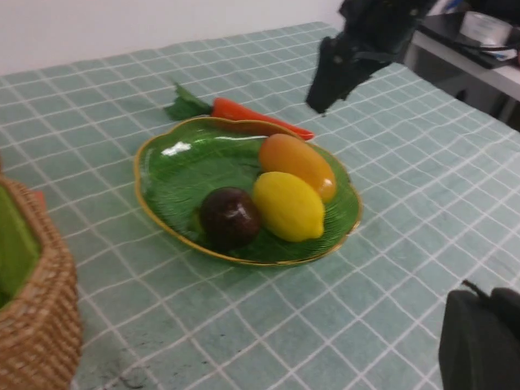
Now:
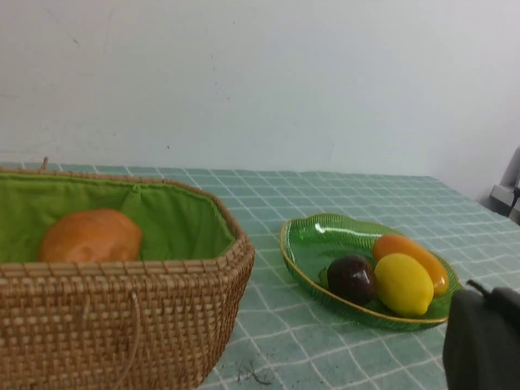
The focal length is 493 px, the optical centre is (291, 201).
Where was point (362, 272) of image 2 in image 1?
[238, 210]
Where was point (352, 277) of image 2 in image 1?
[228, 219]
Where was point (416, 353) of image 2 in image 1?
[311, 287]
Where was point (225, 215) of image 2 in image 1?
[26, 209]
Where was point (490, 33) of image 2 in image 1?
out of view
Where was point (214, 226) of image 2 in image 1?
[15, 225]
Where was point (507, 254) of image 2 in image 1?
[404, 117]
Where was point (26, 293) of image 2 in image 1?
out of view
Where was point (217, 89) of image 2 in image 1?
out of view
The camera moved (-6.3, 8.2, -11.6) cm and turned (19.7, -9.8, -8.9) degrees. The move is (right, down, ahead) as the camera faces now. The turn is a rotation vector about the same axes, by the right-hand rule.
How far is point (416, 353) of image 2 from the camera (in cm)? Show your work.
In image 1: (311, 287)
Lens distortion: small
Without the rotation = (311, 287) rotated by (-19.7, 9.8, 8.9) degrees = (375, 495)
Disparity in y = 495 - 353 = 142 px
Pixels from centre = 495 - 201 = 294 px
Depth = (focal length * move down - pixels from centre * move ahead) / disparity = (493 * 8.2 - 294 * (-11.6)) / 142 = (4042.6 - (-3410.4)) / 142 = 7453 / 142 = 52.5 cm
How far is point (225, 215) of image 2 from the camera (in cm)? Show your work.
In image 1: (26, 209)
Lens distortion: small
Without the rotation = (26, 209) rotated by (-19.7, 9.8, 8.9) degrees = (105, 344)
Disparity in y = 344 - 215 = 129 px
Pixels from centre = 344 - 201 = 143 px
Depth = (focal length * move down - pixels from centre * move ahead) / disparity = (493 * 8.2 - 143 * (-11.6)) / 129 = (4042.6 - (-1658.8)) / 129 = 5701.4 / 129 = 44.2 cm
